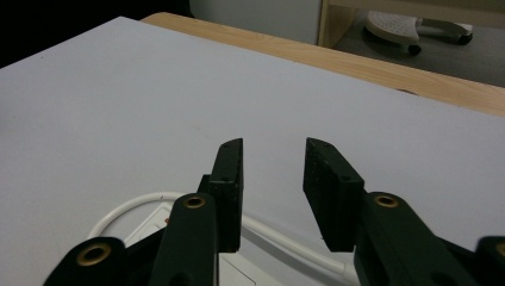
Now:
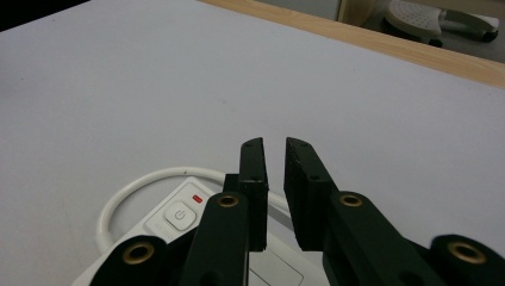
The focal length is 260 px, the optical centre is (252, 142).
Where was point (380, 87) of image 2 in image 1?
[339, 106]
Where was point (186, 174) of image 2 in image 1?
[162, 199]
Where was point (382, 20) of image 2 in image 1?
[363, 29]
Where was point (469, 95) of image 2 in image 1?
[418, 110]
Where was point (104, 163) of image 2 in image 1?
[89, 193]
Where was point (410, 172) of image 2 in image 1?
hidden
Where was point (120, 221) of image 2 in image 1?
hidden
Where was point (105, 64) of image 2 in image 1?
[90, 99]
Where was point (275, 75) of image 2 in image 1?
[245, 100]
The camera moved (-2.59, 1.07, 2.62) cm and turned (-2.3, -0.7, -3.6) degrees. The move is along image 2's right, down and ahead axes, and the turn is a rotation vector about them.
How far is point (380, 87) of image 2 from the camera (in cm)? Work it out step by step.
In image 1: (339, 106)
Lens distortion: small
Corrected for the turn = (339, 106) rotated by (2.3, 0.7, 3.6) degrees = (346, 101)
Parallax in x = 346 - 380 = -34 px
Pixels from centre = 346 - 252 = 94 px
Depth = (focal length × move right - pixels from centre × move ahead) / parallax = (260 × (-2.59) - 94 × 2.62) / (-34) = (-673.4 - 246.28) / (-34) = -919.68 / (-34) = 27.0 cm
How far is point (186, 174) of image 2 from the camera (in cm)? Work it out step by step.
In image 1: (162, 199)
Lens distortion: small
Corrected for the turn = (162, 199) rotated by (2.3, 0.7, 3.6) degrees = (163, 182)
Parallax in x = 163 - 186 = -23 px
Pixels from centre = 163 - 252 = -89 px
Depth = (focal length × move right - pixels from centre × move ahead) / parallax = (260 × (-2.59) - (-89) × 2.62) / (-23) = (-673.4 - (-233.18)) / (-23) = -440.22 / (-23) = 19.1 cm
